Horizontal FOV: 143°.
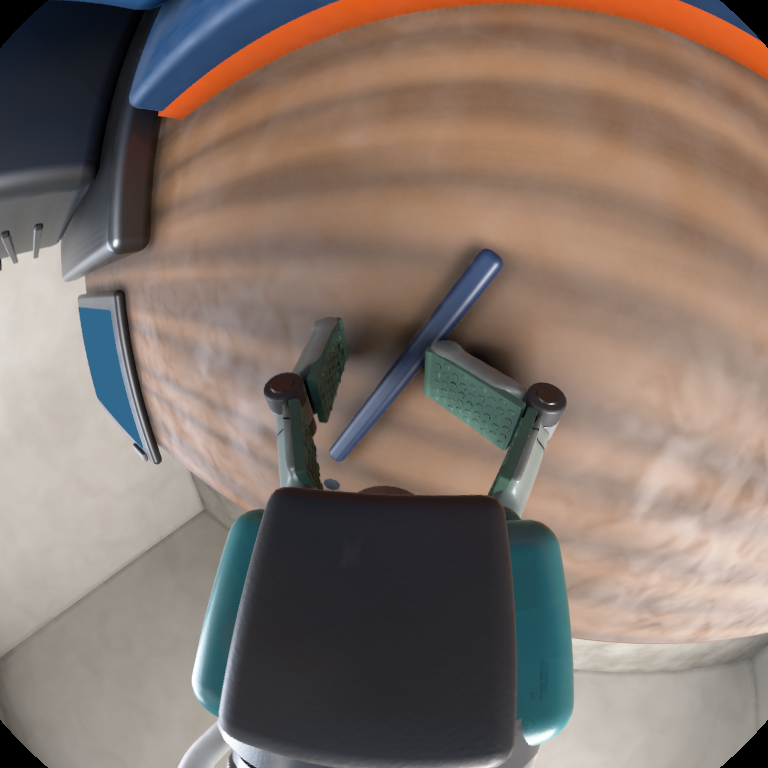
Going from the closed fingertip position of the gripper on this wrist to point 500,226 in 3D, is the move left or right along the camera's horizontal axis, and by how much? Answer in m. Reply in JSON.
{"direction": "right", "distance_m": 0.036}

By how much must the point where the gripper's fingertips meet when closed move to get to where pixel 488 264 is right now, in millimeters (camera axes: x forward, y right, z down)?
(-32, 29, -30)

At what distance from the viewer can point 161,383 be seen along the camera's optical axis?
11.19 inches

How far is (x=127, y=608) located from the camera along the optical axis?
4.650 feet

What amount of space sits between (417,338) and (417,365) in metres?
0.01

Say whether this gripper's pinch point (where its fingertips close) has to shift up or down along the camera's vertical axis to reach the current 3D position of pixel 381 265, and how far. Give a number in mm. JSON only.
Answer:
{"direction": "up", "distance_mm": 39}

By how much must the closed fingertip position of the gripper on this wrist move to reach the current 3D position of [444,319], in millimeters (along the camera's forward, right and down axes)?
(-17, 15, -12)

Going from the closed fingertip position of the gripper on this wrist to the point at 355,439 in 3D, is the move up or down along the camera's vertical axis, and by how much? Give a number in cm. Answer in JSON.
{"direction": "down", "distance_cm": 4.3}

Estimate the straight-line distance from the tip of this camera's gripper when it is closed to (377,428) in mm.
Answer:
48

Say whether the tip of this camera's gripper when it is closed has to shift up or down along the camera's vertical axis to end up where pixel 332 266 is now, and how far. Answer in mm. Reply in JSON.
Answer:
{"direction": "up", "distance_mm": 44}

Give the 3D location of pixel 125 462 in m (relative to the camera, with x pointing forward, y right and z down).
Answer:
(1.859, -2.143, 0.651)

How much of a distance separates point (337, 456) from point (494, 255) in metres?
0.13

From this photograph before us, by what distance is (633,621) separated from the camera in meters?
0.12

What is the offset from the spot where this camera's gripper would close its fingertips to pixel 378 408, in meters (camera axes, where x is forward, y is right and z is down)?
(0.013, -0.012, 0.026)

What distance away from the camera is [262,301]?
0.560 feet

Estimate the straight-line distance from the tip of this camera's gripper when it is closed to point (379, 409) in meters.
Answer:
0.03

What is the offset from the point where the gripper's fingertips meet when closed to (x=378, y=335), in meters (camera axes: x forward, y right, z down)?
(0.008, -0.012, -0.009)

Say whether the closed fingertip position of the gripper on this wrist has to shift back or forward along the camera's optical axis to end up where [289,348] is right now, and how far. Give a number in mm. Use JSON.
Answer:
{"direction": "forward", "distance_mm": 37}

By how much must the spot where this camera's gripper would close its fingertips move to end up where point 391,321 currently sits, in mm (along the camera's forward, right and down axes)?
(3, -6, -15)
